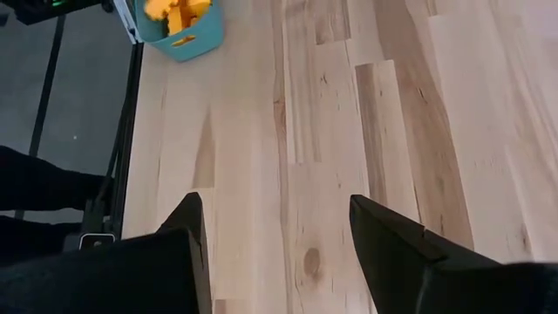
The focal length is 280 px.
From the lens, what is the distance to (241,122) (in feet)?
1.182

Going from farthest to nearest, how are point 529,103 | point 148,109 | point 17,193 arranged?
point 17,193 → point 148,109 → point 529,103

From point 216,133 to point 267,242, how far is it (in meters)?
0.151

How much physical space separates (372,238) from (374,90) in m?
0.269

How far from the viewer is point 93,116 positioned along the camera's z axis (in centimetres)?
159.2

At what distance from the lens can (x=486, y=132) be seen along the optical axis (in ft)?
0.923

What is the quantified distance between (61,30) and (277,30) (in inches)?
87.77

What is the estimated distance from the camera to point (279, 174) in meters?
0.329

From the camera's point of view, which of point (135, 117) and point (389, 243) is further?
point (135, 117)

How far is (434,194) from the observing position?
0.918 feet

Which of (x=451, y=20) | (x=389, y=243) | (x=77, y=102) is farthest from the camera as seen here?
(x=77, y=102)

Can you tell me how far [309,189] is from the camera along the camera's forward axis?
0.315 m

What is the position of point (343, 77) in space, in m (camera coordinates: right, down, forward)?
(0.071, -0.096, 0.339)

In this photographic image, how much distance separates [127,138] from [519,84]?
479mm

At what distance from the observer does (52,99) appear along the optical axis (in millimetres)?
1731

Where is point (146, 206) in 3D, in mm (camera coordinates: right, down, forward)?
(-180, 63, 367)

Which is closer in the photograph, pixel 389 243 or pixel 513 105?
pixel 389 243

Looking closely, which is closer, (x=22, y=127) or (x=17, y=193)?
(x=17, y=193)

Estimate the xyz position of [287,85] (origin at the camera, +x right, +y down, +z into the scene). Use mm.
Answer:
(3, -92, 357)

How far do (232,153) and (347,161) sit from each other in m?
0.140

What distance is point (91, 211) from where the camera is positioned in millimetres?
345

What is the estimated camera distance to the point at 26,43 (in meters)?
1.959

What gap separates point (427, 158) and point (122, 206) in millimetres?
377
